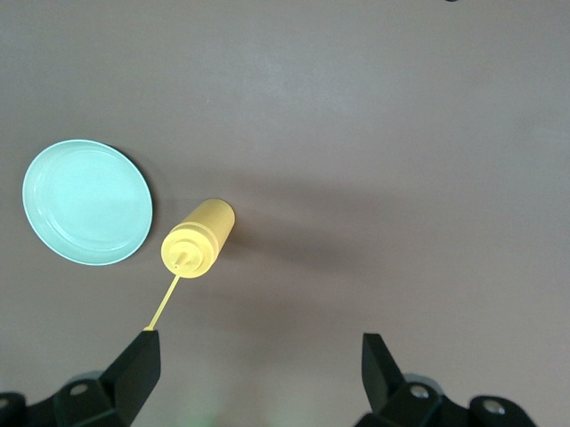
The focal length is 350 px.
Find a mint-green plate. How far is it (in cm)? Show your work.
Location: (87, 204)
Endpoints: (23, 202), (150, 202)
Span in the image = 150 - 23 = 127 px
Real span ~ 19.6 cm
Depth = focal length * real span / span in the image = 350 * 19.6 / 127 = 54.0 cm
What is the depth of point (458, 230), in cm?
56.2
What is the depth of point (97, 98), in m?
0.513
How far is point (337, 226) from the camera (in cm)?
55.9
